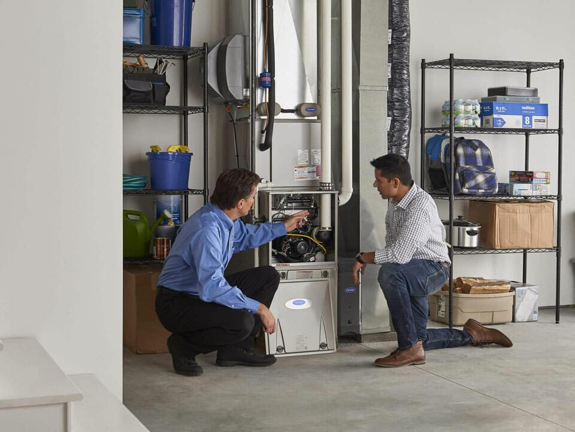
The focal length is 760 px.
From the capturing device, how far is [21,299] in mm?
2979

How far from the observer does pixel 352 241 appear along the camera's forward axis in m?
5.68

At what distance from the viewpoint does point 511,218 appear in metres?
6.26

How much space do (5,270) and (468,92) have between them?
4857 millimetres

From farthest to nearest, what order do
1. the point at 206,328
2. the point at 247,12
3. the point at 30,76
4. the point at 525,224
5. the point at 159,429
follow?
1. the point at 525,224
2. the point at 247,12
3. the point at 206,328
4. the point at 159,429
5. the point at 30,76

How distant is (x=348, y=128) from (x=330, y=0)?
2.89 ft

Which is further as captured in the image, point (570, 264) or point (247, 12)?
point (570, 264)

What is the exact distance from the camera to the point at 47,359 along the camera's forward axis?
273cm

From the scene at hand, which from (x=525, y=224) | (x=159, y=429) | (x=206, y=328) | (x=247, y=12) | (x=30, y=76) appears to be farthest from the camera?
(x=525, y=224)

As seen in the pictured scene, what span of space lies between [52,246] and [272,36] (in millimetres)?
2657

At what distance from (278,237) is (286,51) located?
1.30 metres

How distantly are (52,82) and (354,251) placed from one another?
312cm

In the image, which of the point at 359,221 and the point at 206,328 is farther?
the point at 359,221

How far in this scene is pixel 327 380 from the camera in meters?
4.52

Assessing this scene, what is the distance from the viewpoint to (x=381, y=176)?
16.6ft

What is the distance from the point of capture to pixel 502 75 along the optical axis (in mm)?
6859

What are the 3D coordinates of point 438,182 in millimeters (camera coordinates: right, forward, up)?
(1257, 6365, 283)

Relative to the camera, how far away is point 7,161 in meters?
2.93

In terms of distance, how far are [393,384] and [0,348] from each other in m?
2.64

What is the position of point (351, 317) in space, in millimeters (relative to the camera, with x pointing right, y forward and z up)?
(461, 5498, -731)

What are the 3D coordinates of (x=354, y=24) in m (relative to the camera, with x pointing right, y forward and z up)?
(0.49, 5.56, 1.40)

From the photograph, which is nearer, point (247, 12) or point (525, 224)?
point (247, 12)

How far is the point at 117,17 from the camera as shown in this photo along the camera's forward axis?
10.1 ft
